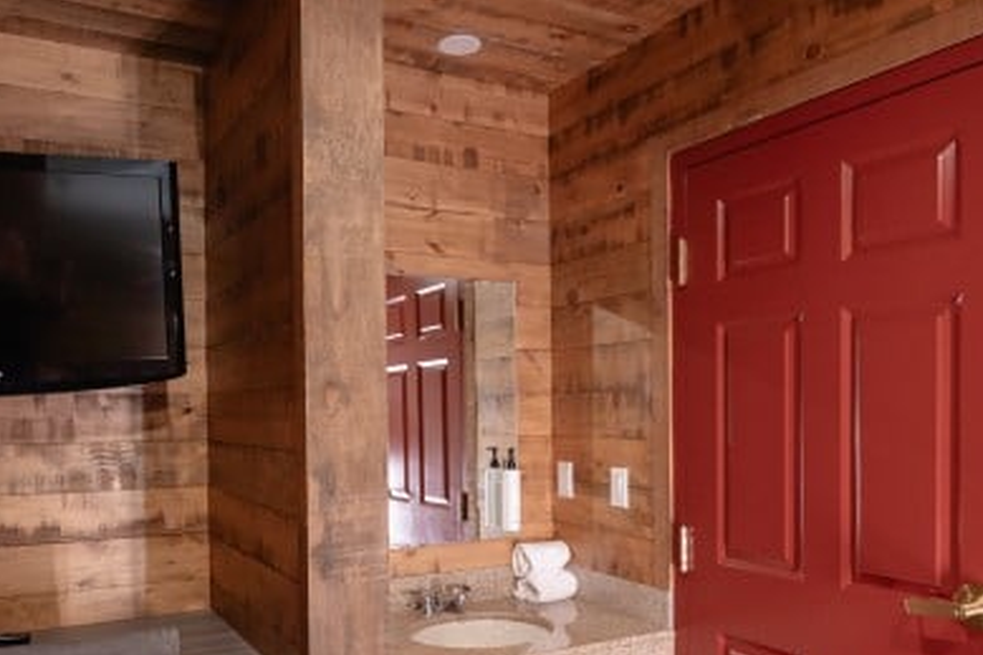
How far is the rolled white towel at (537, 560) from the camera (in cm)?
279.3
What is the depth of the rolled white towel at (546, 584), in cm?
275.8
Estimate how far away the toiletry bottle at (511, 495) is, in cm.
286.7
